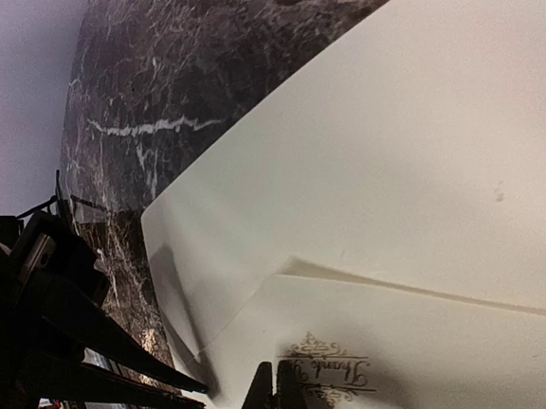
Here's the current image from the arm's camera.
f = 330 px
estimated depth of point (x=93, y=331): 0.10 m.
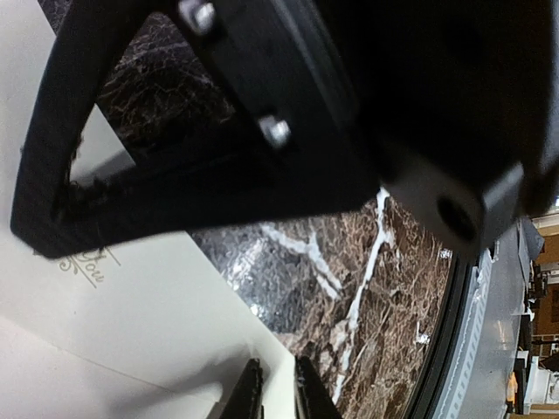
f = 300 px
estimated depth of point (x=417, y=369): 0.17 m.
